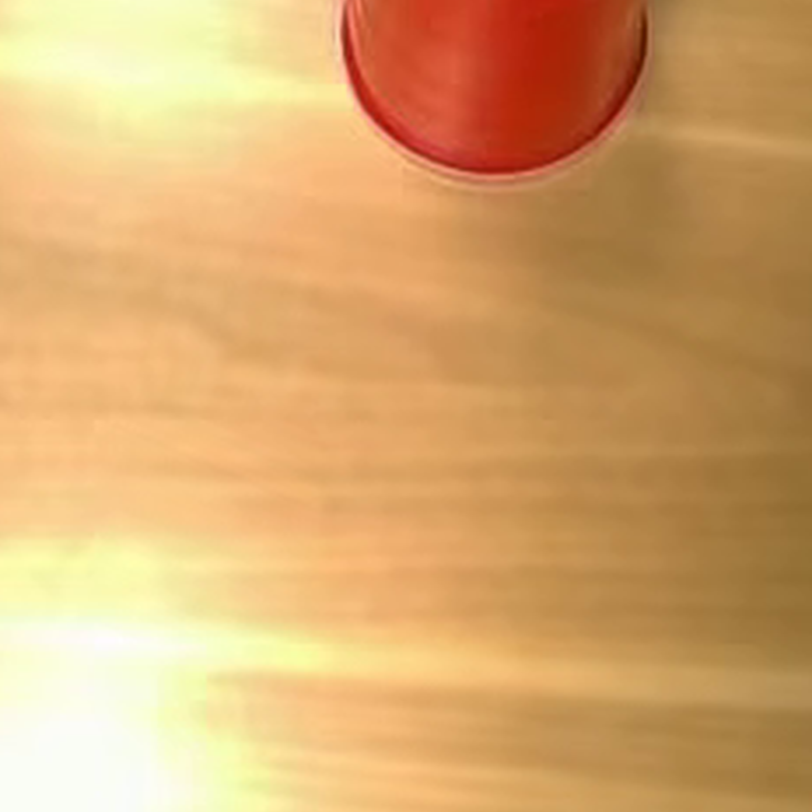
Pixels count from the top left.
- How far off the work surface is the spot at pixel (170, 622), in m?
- 0.000 m
